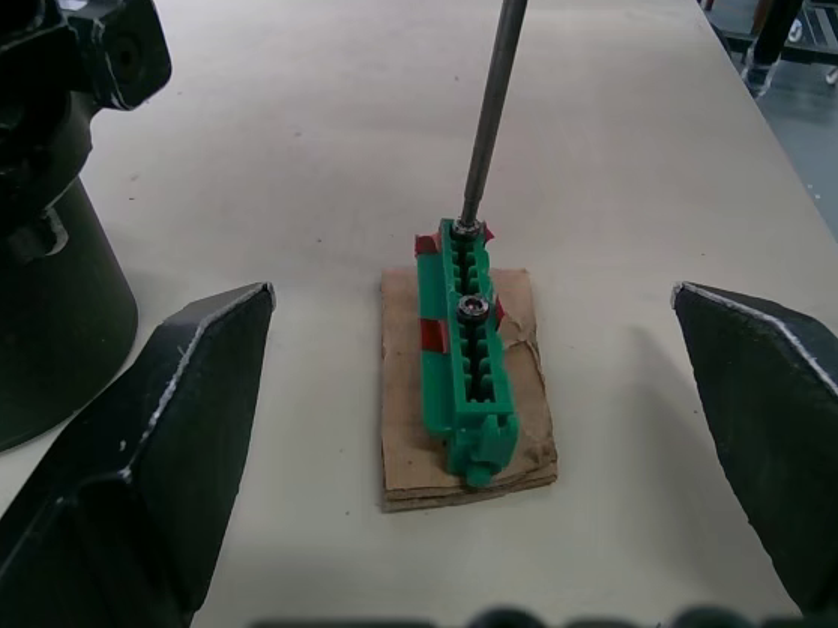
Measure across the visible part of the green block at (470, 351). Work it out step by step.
Actual size ≈ 1.3 cm
Endpoints: (420, 361), (501, 346)
Size in the image = sqrt((501 - 420)^2 + (361 - 346)^2) = 82 px
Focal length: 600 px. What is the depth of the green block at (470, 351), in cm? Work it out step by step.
Depth = focal length * actual size / size in the image = 600 * 1.3 / 82 = 9.5 cm
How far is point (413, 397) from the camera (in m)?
0.099
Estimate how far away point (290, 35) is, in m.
0.219
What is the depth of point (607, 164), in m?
0.160
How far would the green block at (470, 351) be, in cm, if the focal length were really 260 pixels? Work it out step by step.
Depth = focal length * actual size / size in the image = 260 * 1.3 / 82 = 4.1 cm
